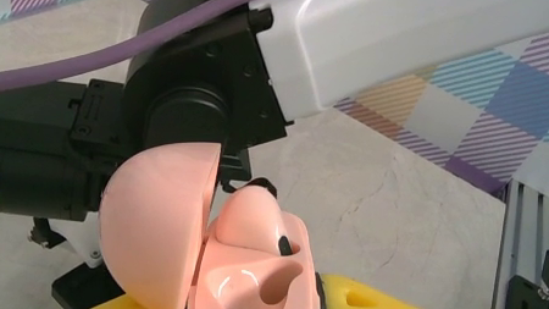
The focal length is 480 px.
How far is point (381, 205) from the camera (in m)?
0.586
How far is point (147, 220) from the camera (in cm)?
6.8
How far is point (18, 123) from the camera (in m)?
0.219
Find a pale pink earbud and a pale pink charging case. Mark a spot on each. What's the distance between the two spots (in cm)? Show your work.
Pale pink earbud: at (249, 224), depth: about 8.5 cm
Pale pink charging case: at (249, 294), depth: about 7.5 cm
Offset in the image plane: about 0.9 cm
Depth offset = 8.5 - 7.5 = 1.0 cm
Total distance = sqrt(offset in the image plane^2 + depth offset^2) = sqrt(0.9^2 + 1.0^2) = 1.3 cm
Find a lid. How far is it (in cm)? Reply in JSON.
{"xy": [156, 199], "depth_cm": 7.0}
